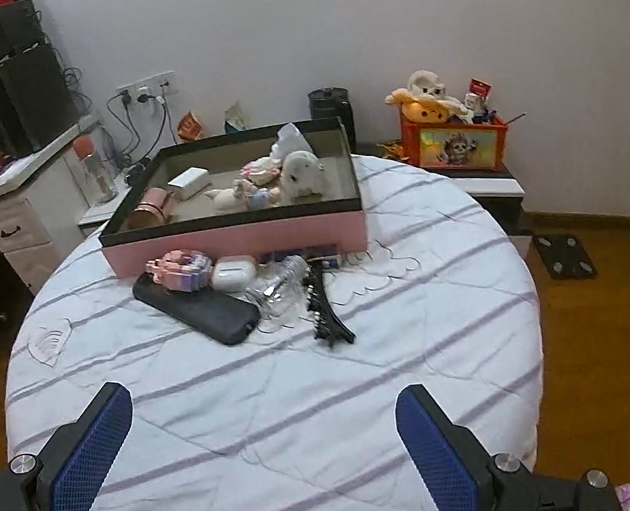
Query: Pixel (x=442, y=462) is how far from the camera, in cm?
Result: Estimated at 8.0 centimeters.
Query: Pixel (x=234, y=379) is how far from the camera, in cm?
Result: Estimated at 26.5 centimeters.
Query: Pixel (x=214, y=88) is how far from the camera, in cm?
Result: Estimated at 119.1 centimeters.
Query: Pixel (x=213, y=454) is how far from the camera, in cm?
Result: Estimated at 21.7 centimeters.
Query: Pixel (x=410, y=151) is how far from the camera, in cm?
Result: Estimated at 110.5 centimeters.
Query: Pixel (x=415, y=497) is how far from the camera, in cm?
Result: Estimated at 18.2 centimeters.
